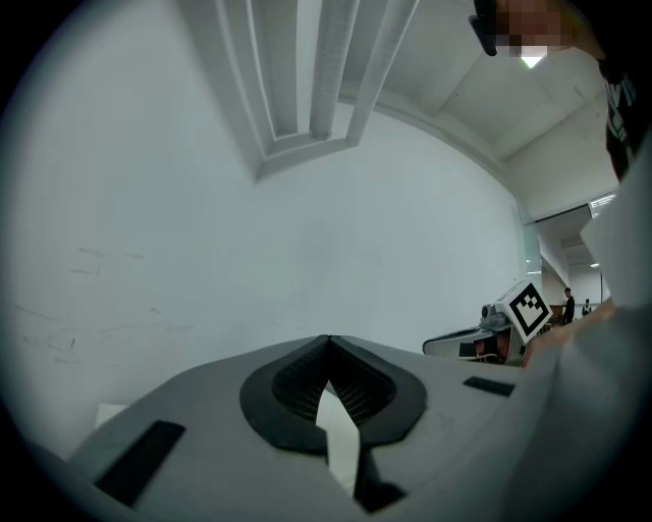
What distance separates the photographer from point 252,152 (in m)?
0.627

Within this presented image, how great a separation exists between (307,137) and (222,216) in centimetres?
73.8

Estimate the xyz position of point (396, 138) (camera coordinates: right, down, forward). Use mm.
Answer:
(522, -920, 915)

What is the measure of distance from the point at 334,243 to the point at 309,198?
27.4 centimetres

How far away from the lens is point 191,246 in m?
0.403

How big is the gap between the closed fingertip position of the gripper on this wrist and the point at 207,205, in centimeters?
59.3

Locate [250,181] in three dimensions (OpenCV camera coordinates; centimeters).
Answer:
(-40.0, -40.9, 70.0)

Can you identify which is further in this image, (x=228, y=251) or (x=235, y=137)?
(x=228, y=251)

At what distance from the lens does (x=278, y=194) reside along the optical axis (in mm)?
753

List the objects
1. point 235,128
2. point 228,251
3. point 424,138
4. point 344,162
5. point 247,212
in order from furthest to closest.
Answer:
1. point 424,138
2. point 344,162
3. point 247,212
4. point 228,251
5. point 235,128

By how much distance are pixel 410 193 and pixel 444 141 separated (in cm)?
91.9

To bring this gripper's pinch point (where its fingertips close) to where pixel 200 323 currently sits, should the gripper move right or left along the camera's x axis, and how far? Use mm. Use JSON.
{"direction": "left", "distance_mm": 503}

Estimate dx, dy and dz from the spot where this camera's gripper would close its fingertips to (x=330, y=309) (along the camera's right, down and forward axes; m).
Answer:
(0.008, 0.176, 0.591)

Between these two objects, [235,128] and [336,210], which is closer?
[235,128]

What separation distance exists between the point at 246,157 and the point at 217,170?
221mm

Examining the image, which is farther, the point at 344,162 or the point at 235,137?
the point at 344,162

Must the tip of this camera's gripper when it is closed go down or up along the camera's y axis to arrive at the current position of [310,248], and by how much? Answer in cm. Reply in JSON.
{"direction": "up", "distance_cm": 11.3}

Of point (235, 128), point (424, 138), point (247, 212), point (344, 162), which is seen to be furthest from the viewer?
point (424, 138)

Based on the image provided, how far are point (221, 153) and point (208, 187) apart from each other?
0.458ft

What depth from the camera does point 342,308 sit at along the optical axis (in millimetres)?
707

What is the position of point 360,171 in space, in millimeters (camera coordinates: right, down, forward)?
(195, -526, 825)

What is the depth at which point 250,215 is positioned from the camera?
71.9 centimetres

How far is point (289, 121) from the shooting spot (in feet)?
2.445

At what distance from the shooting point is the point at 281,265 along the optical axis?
2.311 feet

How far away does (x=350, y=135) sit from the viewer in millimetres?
783

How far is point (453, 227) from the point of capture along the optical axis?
0.848 meters

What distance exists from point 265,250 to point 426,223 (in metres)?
0.920
